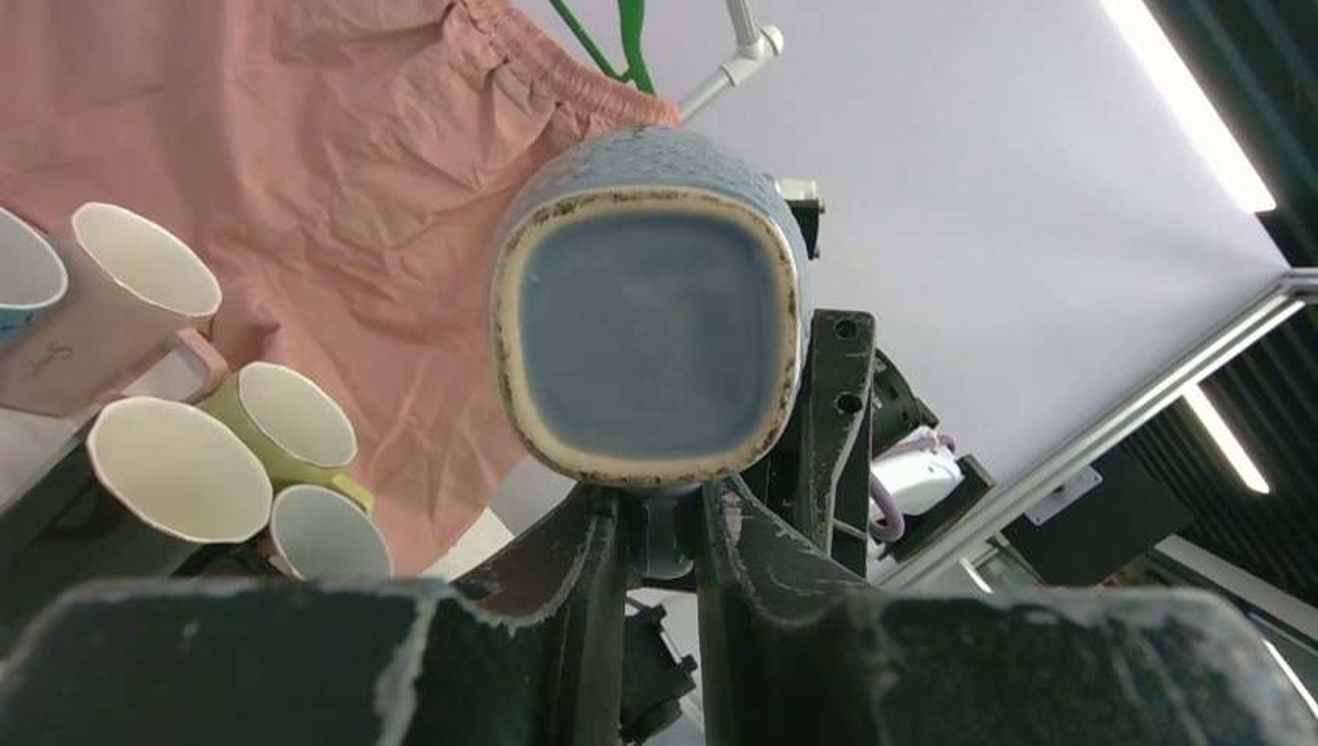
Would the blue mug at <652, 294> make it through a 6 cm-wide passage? Yes.
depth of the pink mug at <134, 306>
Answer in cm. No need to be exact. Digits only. 36
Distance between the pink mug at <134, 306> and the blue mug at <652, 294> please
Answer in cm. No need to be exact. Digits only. 39
